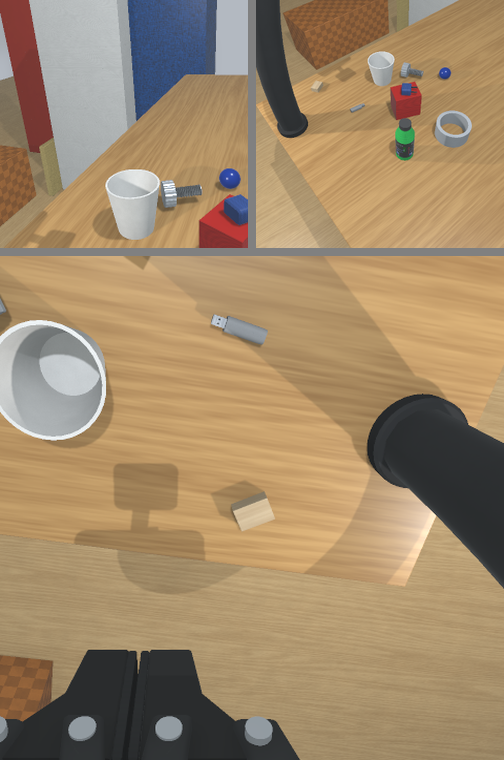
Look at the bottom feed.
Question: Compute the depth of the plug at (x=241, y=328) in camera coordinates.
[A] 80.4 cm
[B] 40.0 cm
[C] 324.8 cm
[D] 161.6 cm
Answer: [B] 40.0 cm

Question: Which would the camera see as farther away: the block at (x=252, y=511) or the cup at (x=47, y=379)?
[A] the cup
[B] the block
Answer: [B] the block

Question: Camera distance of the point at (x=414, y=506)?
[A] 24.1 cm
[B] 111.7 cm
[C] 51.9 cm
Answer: [C] 51.9 cm

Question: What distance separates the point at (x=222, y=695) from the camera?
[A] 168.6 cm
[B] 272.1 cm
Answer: [A] 168.6 cm

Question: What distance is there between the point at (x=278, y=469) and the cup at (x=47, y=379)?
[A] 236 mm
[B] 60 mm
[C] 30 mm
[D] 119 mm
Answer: [A] 236 mm

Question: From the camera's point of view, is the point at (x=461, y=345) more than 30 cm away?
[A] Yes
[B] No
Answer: [A] Yes

